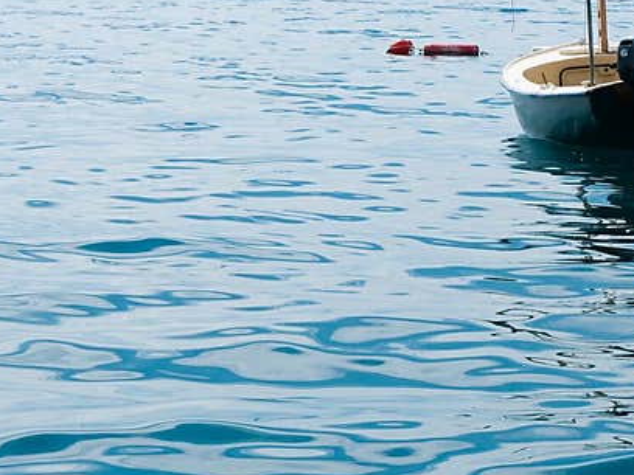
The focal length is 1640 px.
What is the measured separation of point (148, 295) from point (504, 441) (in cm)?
425

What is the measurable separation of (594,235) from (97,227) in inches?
180

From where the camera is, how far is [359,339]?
35.8 feet

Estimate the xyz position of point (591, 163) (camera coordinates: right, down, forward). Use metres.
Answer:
(3.26, -0.88, 19.62)

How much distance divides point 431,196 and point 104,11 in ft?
146

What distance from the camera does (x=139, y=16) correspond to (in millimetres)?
57107

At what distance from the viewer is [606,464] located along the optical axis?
820 cm

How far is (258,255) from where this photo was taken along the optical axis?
13.9 metres

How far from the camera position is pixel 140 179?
1845 cm

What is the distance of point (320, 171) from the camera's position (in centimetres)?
1939

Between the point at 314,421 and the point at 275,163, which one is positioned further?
the point at 275,163

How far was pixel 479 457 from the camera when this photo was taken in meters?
8.35

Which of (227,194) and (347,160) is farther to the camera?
(347,160)

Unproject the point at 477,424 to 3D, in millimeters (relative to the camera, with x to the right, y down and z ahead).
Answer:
(873, 1017, 8954)

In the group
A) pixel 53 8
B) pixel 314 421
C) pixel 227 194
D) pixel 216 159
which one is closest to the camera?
pixel 314 421

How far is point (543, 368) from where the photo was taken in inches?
399

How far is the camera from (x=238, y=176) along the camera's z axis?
18.8 metres

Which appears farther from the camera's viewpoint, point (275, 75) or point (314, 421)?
point (275, 75)

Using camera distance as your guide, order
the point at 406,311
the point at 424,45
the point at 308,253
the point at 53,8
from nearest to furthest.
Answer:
the point at 406,311
the point at 308,253
the point at 424,45
the point at 53,8

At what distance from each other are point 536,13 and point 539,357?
177 ft

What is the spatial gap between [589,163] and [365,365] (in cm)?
999

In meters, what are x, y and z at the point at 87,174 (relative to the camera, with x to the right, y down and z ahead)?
(-2.62, -0.72, 18.71)

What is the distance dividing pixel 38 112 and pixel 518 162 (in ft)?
29.0
